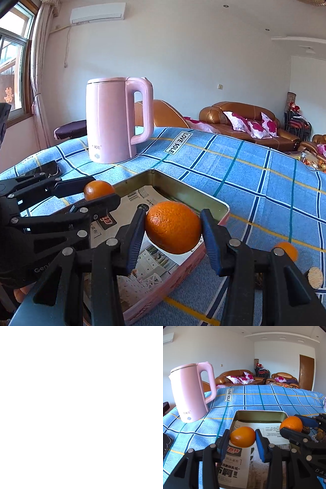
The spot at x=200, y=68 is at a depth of 214.7 cm.
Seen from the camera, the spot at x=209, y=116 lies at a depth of 223.3 cm.
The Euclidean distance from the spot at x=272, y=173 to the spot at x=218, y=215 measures 19.2 cm.
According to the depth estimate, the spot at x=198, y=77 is 220.4 cm from the camera.
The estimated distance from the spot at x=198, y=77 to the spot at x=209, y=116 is 70.5 cm.
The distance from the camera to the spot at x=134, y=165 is 36.2 cm.
